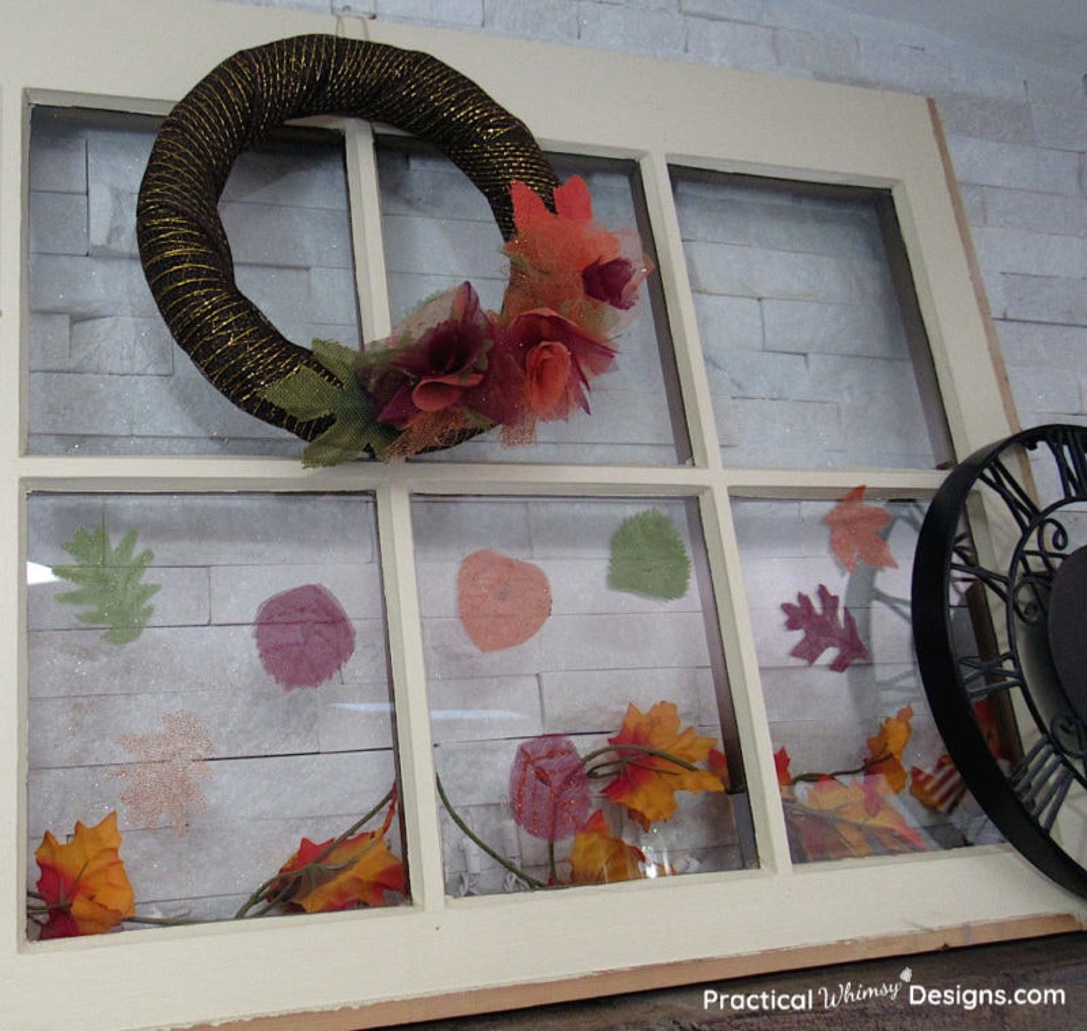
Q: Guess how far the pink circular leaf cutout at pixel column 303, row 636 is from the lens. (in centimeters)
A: 126 centimeters
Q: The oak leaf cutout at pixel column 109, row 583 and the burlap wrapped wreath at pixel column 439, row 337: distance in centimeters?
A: 29 centimeters
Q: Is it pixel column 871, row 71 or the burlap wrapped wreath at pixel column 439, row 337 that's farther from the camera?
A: pixel column 871, row 71
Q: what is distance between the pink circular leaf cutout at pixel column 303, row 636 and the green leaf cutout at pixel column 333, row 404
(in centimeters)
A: 17 centimeters
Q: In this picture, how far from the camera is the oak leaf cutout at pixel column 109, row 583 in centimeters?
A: 122 centimeters
